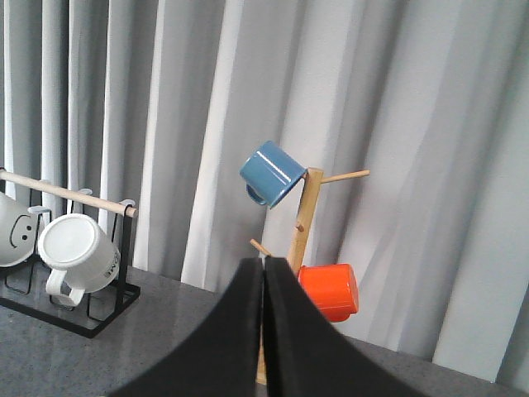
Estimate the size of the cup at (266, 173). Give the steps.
Real size: about 7.1 cm
Endpoints: (248, 158), (288, 191)
Apparent size = sqrt((288 - 248)^2 + (191 - 158)^2) = 52 px
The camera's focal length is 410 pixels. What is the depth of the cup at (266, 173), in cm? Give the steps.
Distance = focal length * real size / apparent size = 410 * 7.1 / 52 = 56.0 cm
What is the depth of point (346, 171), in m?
0.66
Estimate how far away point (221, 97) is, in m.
0.65
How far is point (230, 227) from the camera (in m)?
0.73
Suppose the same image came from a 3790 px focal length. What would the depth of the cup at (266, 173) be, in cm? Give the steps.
Distance = focal length * real size / apparent size = 3790 * 7.1 / 52 = 517.5 cm
